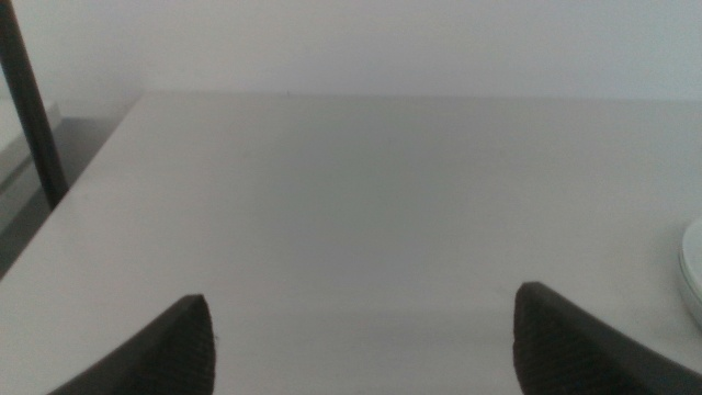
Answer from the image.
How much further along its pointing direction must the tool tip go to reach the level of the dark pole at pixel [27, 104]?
Approx. 30.9 cm
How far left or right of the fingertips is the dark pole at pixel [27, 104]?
26.8 cm left
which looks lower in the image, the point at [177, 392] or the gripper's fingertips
The point at [177, 392]
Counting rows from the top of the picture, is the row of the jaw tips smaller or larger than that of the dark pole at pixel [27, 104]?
Larger
